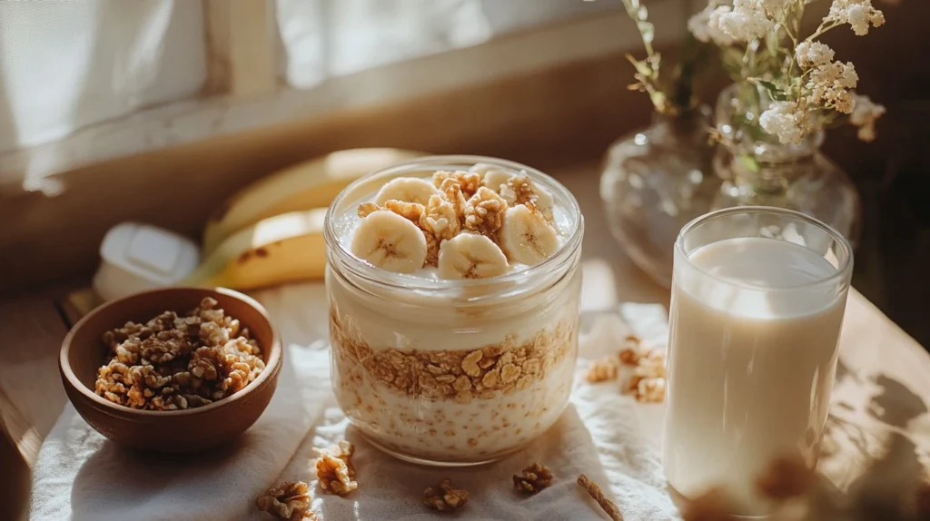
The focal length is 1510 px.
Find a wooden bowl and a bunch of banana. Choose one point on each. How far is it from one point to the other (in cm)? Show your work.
Wooden bowl: pixel (166, 422), depth ≈ 58.0 cm
Bunch of banana: pixel (282, 221), depth ≈ 71.6 cm
Offset in the image plane ≈ 8.5 cm
Depth offset = 71.6 − 58.0 = 13.6 cm
Straight-line distance = √(offset in the image plane² + depth offset²) = √(8.5² + 13.6²) = 16.0 cm
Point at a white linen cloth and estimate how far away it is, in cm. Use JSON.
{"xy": [384, 479], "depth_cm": 61.0}
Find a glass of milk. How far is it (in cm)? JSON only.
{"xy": [749, 346], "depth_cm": 55.5}
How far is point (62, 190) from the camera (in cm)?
70.9
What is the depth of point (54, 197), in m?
0.708
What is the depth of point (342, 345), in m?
0.607
